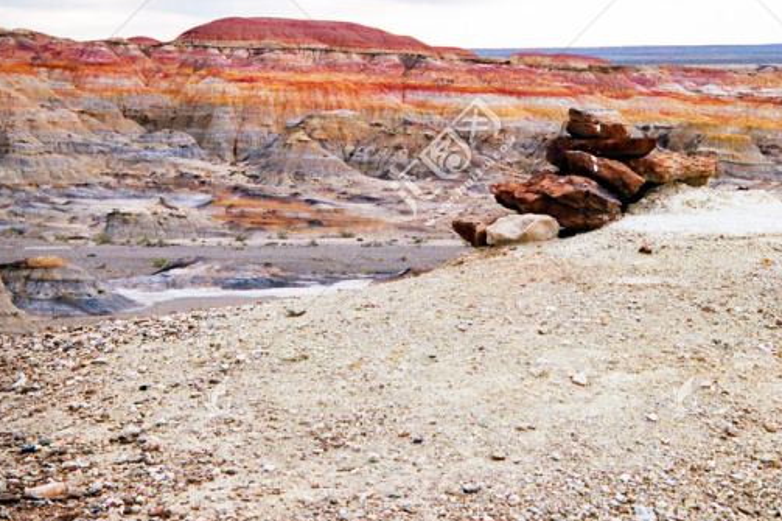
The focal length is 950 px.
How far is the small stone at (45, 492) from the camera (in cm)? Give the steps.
Edge pixels: (23, 494), (68, 488)
True span ≈ 37.2 cm
Span in the image = √((68 − 23)² + (494 − 488)²) = 45 px
Depth = focal length × true span / span in the image = 950 × 37.2 / 45 = 785.3 cm
